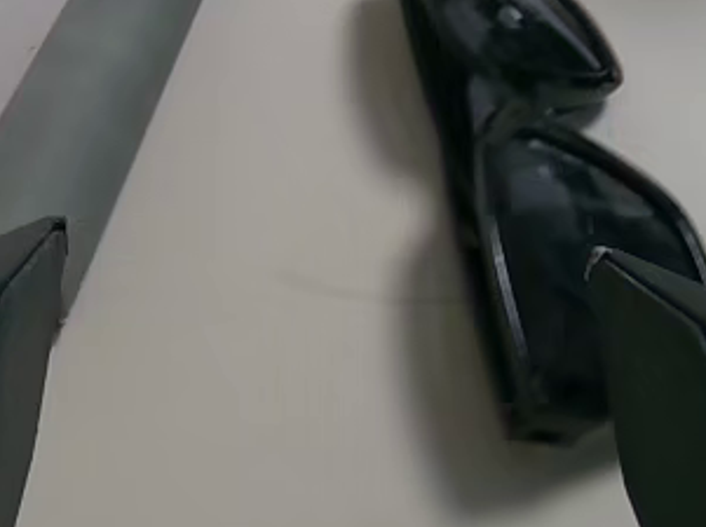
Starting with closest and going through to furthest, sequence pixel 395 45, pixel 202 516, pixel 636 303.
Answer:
pixel 636 303
pixel 202 516
pixel 395 45

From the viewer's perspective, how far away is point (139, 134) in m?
0.211

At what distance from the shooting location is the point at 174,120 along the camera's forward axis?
22.4 cm

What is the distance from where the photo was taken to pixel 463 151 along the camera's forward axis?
20.6cm

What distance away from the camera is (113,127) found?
19.4 centimetres

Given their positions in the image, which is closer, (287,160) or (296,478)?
(296,478)

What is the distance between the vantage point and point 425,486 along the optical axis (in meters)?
0.170

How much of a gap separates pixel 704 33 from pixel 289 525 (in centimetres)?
17.6

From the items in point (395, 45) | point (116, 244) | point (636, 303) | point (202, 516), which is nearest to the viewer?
point (636, 303)

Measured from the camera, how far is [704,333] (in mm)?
104

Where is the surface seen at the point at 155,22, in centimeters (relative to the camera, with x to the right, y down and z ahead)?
(-4.7, -5.8, 21.5)

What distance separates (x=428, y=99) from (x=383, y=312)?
0.060m

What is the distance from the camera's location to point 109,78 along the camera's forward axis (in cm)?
19.5

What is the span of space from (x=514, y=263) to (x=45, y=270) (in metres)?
0.093

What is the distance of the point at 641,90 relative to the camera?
0.788 ft

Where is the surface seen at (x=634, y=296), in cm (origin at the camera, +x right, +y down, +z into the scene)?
(3.4, 0.4, 11.9)

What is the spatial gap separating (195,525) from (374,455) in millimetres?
35

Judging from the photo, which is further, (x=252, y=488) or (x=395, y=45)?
(x=395, y=45)

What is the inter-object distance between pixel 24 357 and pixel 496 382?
9.9cm

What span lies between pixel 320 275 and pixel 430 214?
3.0 cm

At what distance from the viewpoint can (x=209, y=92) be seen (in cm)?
23.2

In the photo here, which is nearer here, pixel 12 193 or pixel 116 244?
pixel 12 193

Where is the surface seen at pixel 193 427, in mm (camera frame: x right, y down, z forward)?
(-30, 31, 174)
